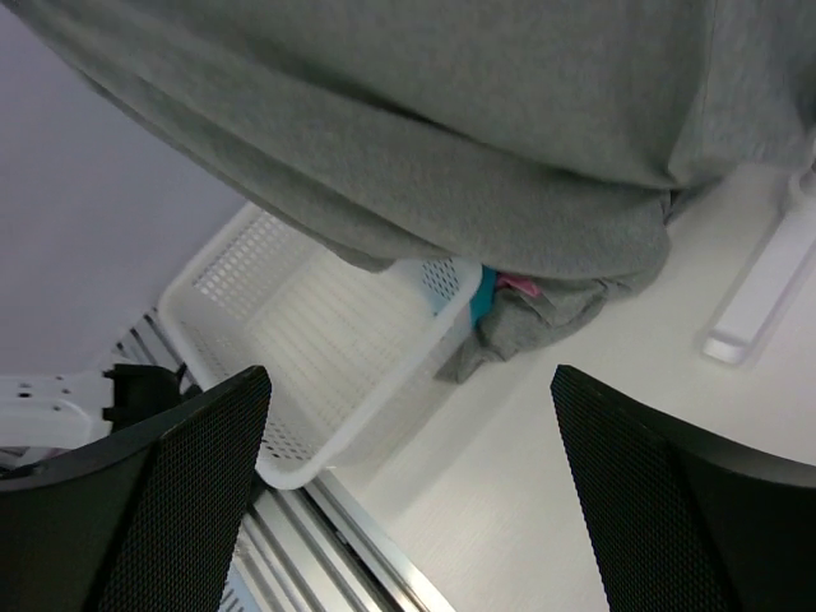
Does the TCP fall short of the white basket located at (352, 343) after 7.5 inches along its heading?
A. Yes B. No
=> A
what's the side-to-side gap from the fingers to the white basket located at (352, 343)
A. right 2.7 inches B. left 2.7 inches
=> B
